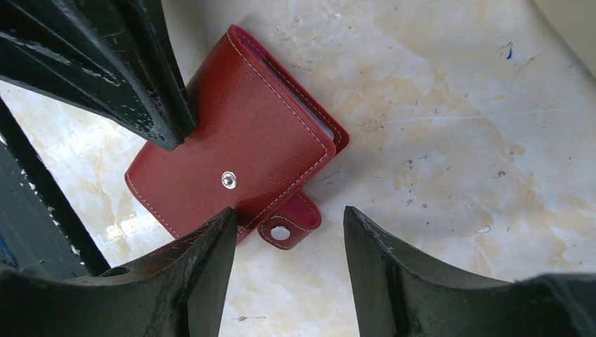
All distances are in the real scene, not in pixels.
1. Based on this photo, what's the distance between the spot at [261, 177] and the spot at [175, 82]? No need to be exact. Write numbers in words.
Fifty-three millimetres.
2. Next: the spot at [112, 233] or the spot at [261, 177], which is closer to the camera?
The spot at [261, 177].
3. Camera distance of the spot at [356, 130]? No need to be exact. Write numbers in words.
One hundred forty-nine millimetres.
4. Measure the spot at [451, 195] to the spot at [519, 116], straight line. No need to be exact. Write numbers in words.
Forty-six millimetres.
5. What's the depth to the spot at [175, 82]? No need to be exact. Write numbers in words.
One hundred twenty-two millimetres.
